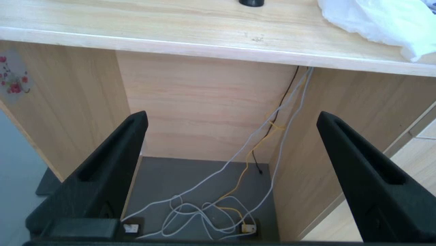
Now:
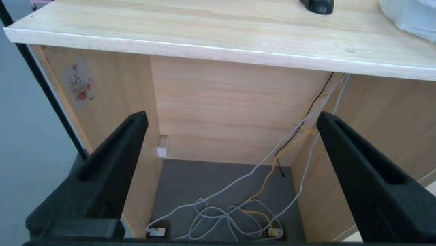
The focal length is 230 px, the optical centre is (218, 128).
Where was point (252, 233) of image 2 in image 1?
[225, 229]
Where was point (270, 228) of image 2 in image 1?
[243, 224]
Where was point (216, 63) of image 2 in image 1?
[182, 60]
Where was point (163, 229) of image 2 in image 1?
[136, 225]
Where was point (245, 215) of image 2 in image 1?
[220, 212]
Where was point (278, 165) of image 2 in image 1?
[255, 162]
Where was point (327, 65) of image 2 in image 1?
[229, 53]
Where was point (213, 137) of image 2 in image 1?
[188, 134]
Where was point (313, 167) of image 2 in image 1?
[285, 163]
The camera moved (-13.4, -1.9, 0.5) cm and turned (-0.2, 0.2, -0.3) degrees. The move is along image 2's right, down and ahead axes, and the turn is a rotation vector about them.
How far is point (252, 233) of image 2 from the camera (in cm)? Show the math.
Same point in image 1: (225, 229)
Lens distortion: small
Without the rotation = (225, 229) rotated by (0.2, -0.2, 0.3) degrees = (224, 228)
Parallax in x = 224 - 252 = -28 px
Pixels from centre = 224 - 218 = 6 px
Depth = (focal length × move right - pixels from centre × move ahead) / parallax = (230 × (-13.4) - 6 × 0.5) / (-28) = (-3082 - 3) / (-28) = -3085 / (-28) = 110.2 cm
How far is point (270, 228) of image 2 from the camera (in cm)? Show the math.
Same point in image 1: (243, 224)
Lens distortion: small
Without the rotation = (243, 224) rotated by (0.2, -0.2, 0.3) degrees = (242, 223)
Parallax in x = 242 - 270 = -28 px
Pixels from centre = 242 - 218 = 24 px
Depth = (focal length × move right - pixels from centre × move ahead) / parallax = (230 × (-13.4) - 24 × 0.5) / (-28) = (-3082 - 12) / (-28) = -3094 / (-28) = 110.5 cm
